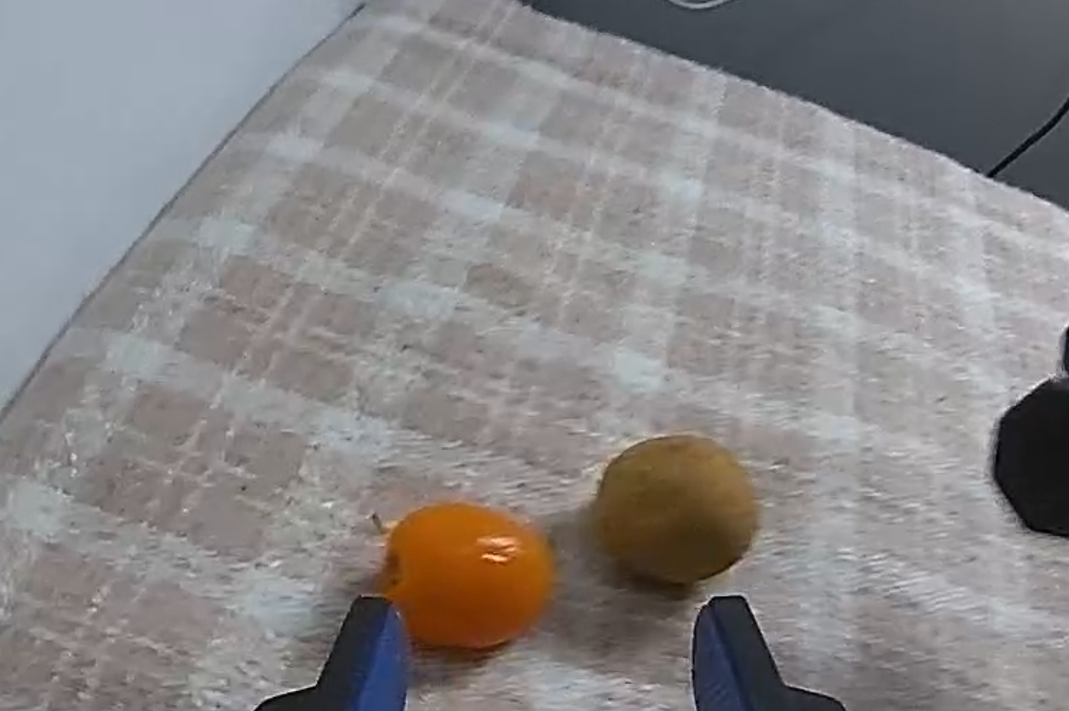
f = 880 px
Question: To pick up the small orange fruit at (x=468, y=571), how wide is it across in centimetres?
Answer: 2.7 centimeters

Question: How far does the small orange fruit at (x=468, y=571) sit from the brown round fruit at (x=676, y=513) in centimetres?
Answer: 3.9 centimeters

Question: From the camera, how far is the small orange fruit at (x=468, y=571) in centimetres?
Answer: 13.4 centimeters

